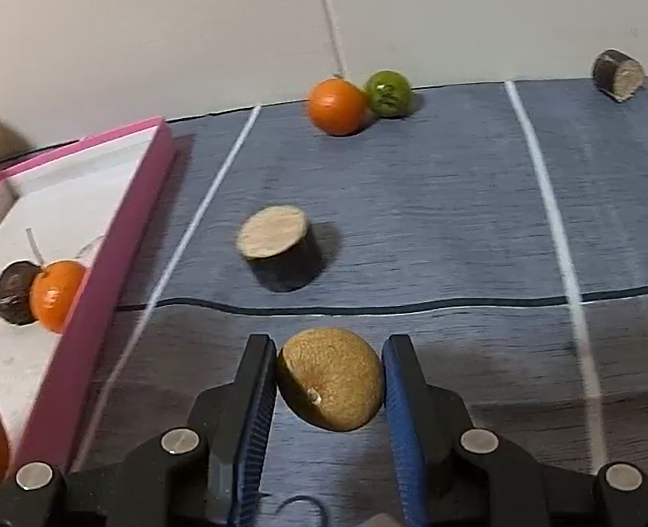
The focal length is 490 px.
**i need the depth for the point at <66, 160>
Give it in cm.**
Looks like 36.6 centimeters.

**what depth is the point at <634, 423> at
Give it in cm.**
Close to 13.6 centimeters.

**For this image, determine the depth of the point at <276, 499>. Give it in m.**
Roughly 0.153 meters.

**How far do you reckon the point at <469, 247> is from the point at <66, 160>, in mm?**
Estimated: 330 millimeters.

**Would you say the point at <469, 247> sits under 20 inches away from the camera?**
Yes

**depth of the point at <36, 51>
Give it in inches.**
Its depth is about 14.6 inches.

